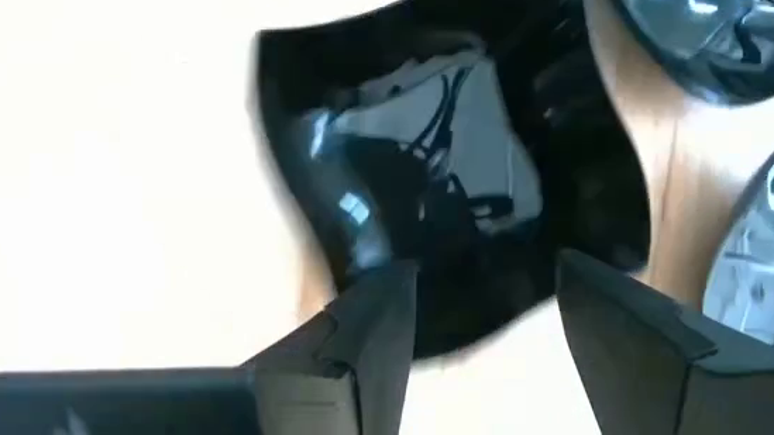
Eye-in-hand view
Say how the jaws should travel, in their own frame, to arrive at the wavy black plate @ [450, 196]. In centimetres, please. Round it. left: 1 cm, up: 0 cm and forward: 3 cm
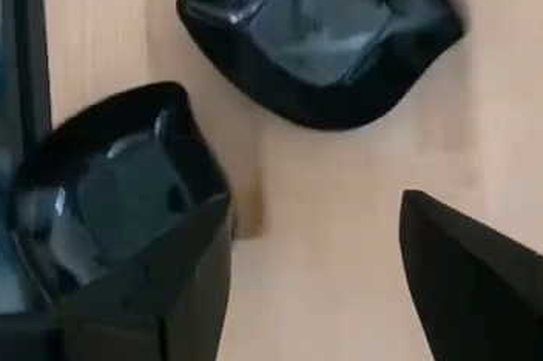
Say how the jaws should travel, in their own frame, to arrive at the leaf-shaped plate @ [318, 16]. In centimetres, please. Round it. right: 1 cm, up: 3 cm and forward: 10 cm
